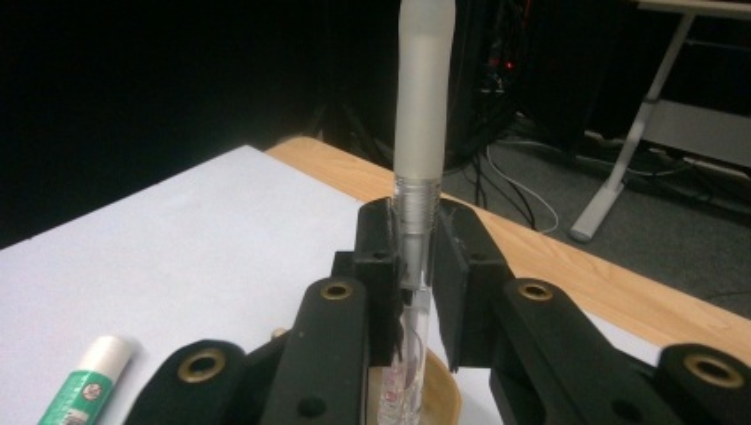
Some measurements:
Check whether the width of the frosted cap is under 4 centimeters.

yep

